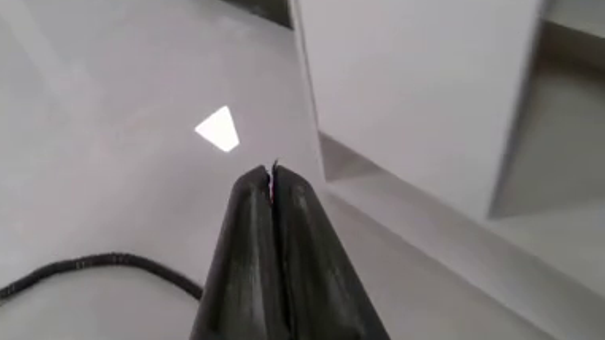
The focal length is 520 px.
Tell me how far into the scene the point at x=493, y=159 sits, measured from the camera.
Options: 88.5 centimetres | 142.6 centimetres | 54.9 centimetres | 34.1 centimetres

54.9 centimetres

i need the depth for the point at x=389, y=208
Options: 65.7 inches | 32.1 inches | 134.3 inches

32.1 inches

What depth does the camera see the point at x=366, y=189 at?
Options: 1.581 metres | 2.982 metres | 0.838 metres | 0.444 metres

0.838 metres

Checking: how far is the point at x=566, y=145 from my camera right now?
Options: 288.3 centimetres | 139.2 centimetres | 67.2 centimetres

67.2 centimetres

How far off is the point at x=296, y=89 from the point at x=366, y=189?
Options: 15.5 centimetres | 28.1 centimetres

28.1 centimetres

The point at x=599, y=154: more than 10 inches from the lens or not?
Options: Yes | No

Yes

